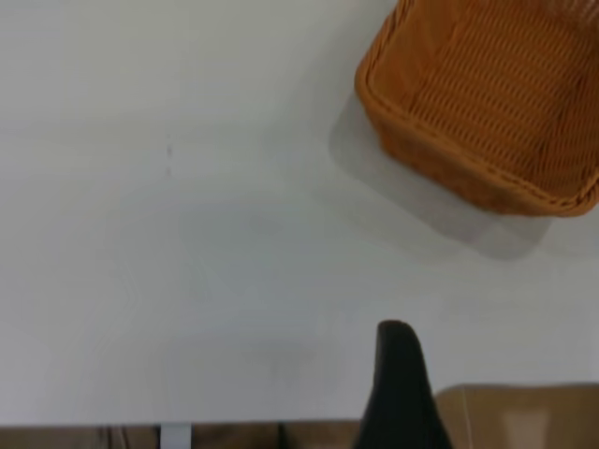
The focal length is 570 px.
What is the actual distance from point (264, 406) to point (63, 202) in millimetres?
231

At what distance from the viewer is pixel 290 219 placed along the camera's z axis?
48.0 cm

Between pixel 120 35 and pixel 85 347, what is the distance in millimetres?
292

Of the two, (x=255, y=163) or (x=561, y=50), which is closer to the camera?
(x=255, y=163)

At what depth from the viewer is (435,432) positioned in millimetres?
86

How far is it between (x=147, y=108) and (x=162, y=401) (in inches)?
10.00

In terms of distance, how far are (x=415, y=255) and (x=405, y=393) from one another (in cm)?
38.7

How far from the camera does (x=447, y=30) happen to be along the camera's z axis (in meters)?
0.554

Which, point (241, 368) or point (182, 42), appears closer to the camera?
point (241, 368)

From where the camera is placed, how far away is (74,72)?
52.0 cm

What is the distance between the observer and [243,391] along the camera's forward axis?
42.3 cm

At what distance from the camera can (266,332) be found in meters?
0.441

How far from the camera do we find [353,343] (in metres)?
0.443

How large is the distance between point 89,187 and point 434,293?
296mm

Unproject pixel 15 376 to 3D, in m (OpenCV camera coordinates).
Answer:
(-0.209, 0.105, 0.416)

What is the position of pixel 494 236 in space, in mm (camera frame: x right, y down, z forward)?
(160, 4, 488)

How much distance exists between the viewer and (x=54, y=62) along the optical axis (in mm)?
523

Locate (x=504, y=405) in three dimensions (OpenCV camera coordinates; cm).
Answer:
(42.3, 37.3, 123.7)

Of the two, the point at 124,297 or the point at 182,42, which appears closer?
the point at 124,297

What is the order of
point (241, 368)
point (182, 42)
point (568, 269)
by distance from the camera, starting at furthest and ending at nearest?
point (182, 42), point (568, 269), point (241, 368)

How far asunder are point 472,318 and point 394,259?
0.251ft

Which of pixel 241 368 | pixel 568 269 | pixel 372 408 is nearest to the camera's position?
pixel 372 408

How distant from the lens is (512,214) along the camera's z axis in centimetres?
48.1
